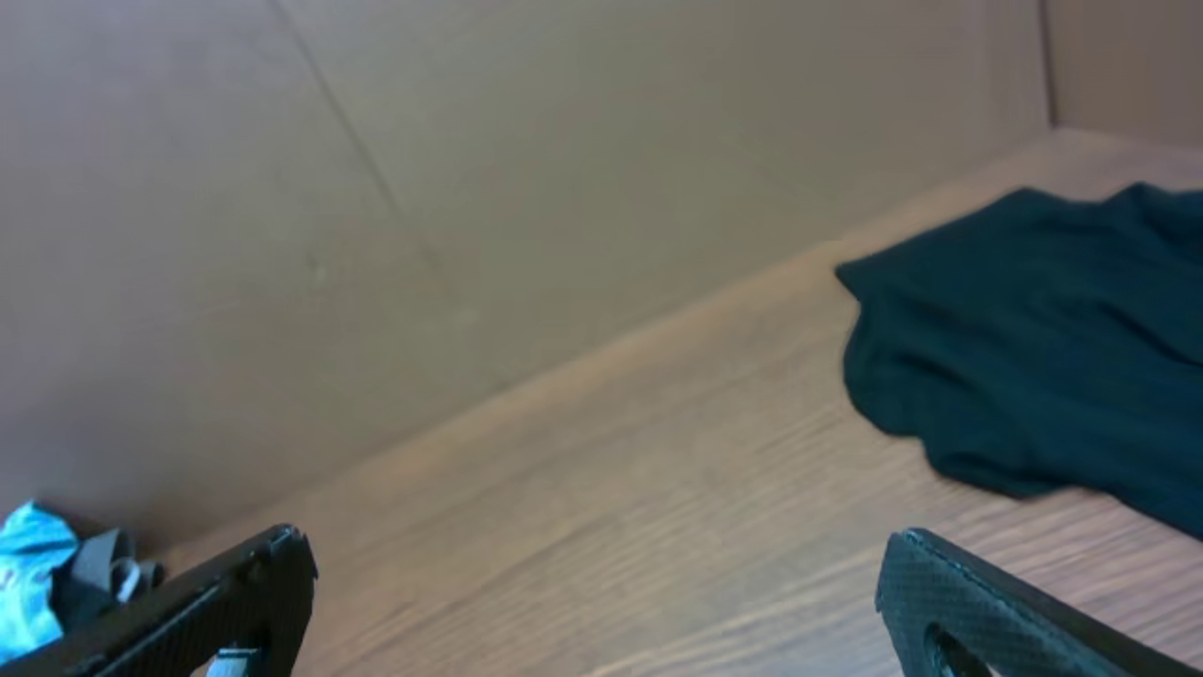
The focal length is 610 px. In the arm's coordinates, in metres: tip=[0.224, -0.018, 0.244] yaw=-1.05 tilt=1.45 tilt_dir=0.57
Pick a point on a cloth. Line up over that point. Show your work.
Cloth: pixel (1025, 350)
Spot straight below the gripper: below the picture
Offset right in the picture ~ 0.205 m
Offset up in the picture ~ 0.281 m
Picture right, in the arm's axes = (cos(yaw), sin(yaw)) = (cos(-1.05), sin(-1.05)) = (0.498, -0.867)
Picture up, in the arm's axes = (-sin(yaw), cos(yaw)) = (0.867, 0.498)
Move = offset right * picture right + offset up * picture up = 0.205 * (0.498, -0.867) + 0.281 * (0.867, 0.498) = (0.346, -0.038) m
New position = tip + move = (0.224, -0.018) + (0.346, -0.038) = (0.570, -0.056) m
Length of the move = sqrt(0.346**2 + (-0.038)**2) = 0.348 m
Already lined up (within 0.02 m)? 0.348 >= 0.02, so no
